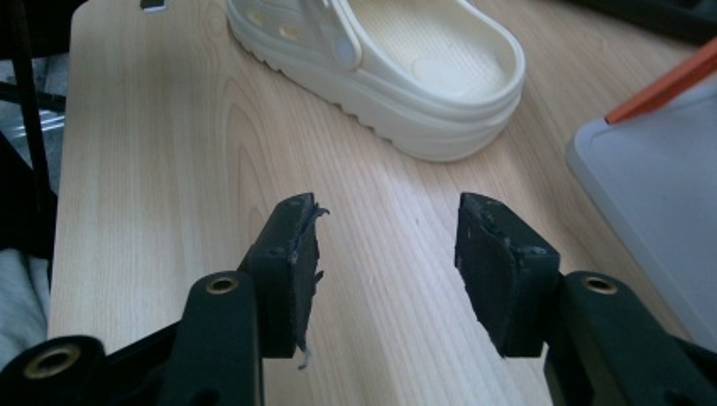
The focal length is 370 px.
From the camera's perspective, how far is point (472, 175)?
0.780 feet

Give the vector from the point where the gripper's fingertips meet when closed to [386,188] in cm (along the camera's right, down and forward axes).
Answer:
(1.0, -1.6, 12.4)

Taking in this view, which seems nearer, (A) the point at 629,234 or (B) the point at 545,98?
(A) the point at 629,234

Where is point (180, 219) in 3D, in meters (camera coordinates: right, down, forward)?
(-0.113, 0.010, 0.233)

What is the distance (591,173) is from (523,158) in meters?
0.040

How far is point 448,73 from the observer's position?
24.5cm

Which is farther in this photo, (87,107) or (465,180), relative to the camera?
(87,107)

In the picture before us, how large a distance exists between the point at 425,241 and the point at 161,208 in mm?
169

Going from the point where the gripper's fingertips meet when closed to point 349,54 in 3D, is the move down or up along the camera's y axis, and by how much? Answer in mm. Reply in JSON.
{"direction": "up", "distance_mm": 93}

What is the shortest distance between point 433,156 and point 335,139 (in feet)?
0.223

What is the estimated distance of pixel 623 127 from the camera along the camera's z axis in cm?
23.8

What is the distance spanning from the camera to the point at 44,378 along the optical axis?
0.052 metres

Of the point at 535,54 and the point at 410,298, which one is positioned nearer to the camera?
the point at 410,298

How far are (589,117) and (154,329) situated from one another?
30.8 centimetres

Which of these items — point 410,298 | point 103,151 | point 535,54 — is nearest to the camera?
point 410,298

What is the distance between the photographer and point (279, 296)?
0.237 ft

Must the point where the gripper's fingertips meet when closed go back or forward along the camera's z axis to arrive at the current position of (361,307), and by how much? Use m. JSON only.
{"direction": "forward", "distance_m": 0.092}

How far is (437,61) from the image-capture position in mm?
252

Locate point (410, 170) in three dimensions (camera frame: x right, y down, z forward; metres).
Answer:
(0.034, -0.021, 0.242)

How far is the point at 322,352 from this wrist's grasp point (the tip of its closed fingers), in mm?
114

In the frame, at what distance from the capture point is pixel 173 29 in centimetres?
31.3

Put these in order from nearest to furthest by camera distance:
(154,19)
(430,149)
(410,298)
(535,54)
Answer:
(410,298) → (430,149) → (535,54) → (154,19)

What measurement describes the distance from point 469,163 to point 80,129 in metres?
0.281

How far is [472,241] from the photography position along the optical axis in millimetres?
84

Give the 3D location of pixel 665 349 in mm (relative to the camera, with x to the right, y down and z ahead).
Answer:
(44, 21, 53)

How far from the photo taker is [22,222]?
0.268 m

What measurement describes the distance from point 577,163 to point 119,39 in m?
0.369
